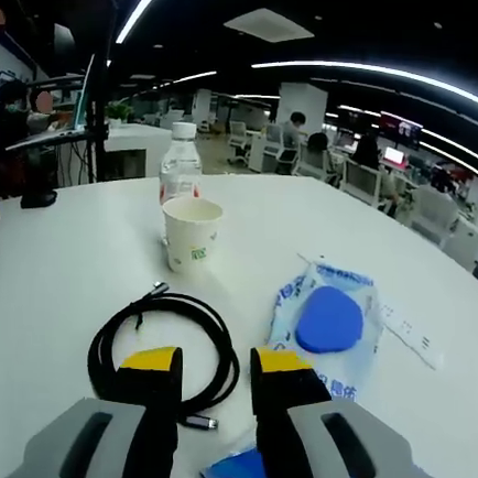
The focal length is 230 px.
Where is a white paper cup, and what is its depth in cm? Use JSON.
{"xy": [188, 224], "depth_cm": 25.1}
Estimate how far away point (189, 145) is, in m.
0.29
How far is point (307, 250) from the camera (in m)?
0.40
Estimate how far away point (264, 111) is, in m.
4.88
